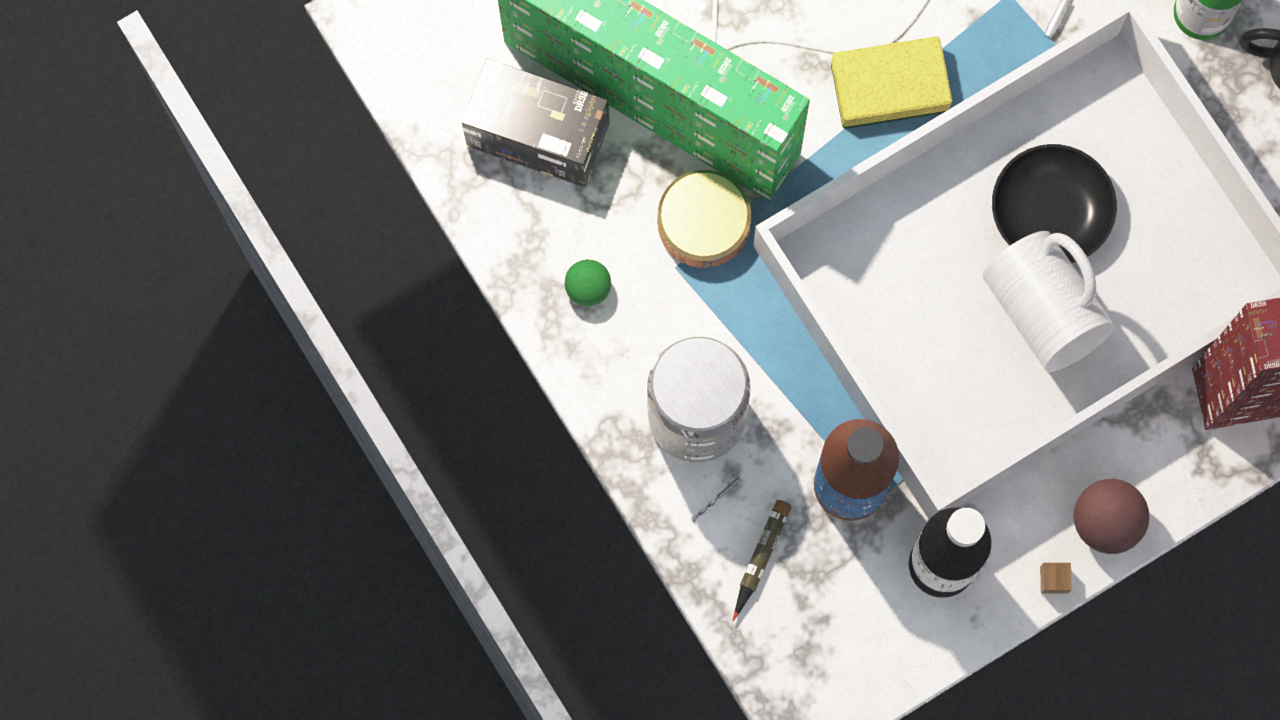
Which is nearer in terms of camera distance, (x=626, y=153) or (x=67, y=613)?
(x=626, y=153)

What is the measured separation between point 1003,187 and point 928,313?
0.134 m

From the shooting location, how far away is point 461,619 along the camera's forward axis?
11.767 feet

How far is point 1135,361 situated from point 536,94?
0.592 metres

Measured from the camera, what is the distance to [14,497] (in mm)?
3617

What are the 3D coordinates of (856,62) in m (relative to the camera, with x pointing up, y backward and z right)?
(0.271, -2.903, 0.198)

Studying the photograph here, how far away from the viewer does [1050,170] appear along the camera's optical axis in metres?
2.906

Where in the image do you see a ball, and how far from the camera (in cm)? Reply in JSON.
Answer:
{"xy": [587, 282], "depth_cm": 285.4}

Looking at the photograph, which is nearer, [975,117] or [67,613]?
[975,117]

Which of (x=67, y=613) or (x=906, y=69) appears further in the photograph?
(x=67, y=613)

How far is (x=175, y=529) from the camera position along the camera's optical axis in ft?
11.840

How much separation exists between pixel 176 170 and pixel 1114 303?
1.272m

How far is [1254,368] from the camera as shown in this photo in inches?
103.31

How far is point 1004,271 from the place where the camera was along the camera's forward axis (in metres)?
2.808

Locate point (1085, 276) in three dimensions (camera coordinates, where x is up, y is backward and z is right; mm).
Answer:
(73, -2767, 387)

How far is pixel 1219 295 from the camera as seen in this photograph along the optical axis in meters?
2.887

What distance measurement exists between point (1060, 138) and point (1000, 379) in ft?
0.765

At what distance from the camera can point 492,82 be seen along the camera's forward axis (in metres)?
2.854
